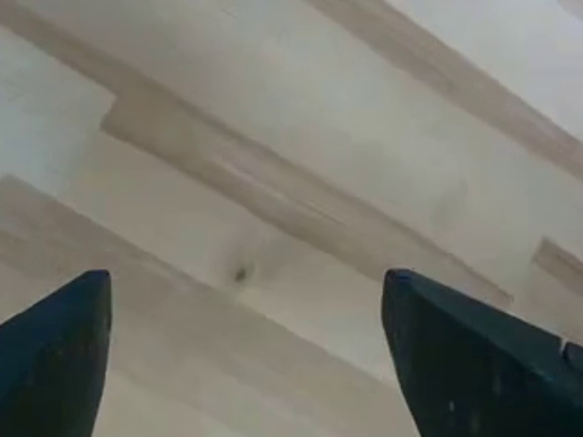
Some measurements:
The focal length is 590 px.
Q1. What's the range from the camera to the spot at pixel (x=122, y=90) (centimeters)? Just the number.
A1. 20.6

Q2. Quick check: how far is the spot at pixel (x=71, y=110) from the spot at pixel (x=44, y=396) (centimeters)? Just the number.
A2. 15.2

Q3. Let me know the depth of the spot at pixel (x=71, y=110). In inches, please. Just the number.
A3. 7.9

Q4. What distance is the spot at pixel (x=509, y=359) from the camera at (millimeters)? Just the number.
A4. 76

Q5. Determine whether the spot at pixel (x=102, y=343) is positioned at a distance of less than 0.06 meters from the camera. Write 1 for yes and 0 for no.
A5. 0

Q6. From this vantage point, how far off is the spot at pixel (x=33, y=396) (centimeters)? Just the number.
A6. 6.5

